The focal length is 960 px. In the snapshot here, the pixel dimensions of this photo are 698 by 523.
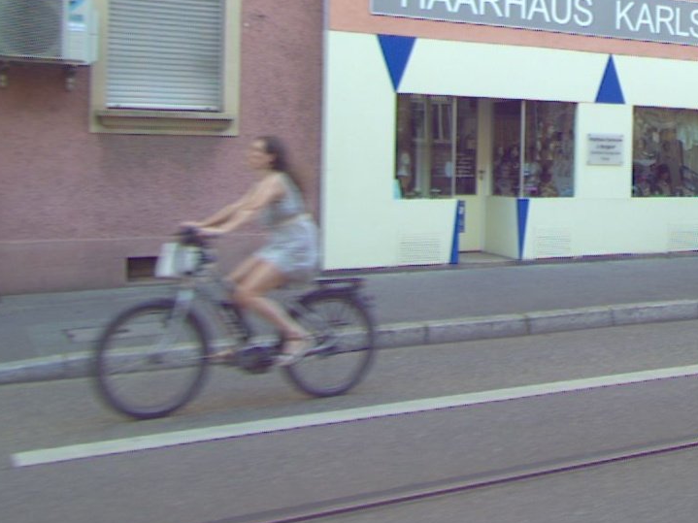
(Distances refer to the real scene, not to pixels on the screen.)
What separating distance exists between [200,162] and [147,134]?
0.63 m

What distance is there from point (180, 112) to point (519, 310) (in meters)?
4.27

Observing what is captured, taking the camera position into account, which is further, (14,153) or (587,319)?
(14,153)

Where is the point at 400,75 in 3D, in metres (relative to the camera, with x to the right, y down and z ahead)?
(0.62, -2.13, 11.37)

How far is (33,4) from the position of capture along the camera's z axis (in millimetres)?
9545

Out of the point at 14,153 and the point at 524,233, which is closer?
the point at 14,153

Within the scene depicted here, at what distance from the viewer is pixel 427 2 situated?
37.3ft

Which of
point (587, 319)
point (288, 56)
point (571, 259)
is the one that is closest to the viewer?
point (587, 319)

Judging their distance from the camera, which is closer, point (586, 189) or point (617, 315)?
point (617, 315)

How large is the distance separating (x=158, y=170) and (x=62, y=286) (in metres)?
1.47

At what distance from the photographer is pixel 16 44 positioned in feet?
31.3

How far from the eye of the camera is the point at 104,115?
10370 millimetres

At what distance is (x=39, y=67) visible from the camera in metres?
10.1

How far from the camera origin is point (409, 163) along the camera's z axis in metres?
31.2

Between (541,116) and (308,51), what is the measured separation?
21.9 metres

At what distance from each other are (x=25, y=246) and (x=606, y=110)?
23.7 feet

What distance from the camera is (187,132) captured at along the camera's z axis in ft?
35.1

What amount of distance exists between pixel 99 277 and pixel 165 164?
1292 millimetres

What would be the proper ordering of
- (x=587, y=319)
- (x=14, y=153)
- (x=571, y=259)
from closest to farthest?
(x=587, y=319) < (x=14, y=153) < (x=571, y=259)

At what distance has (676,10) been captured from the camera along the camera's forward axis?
12.8 metres

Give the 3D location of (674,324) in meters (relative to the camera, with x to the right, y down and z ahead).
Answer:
(3.04, 0.59, 8.71)

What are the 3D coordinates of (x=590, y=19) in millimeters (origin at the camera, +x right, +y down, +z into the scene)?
(3210, -3087, 12239)

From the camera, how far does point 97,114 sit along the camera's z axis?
10340 mm
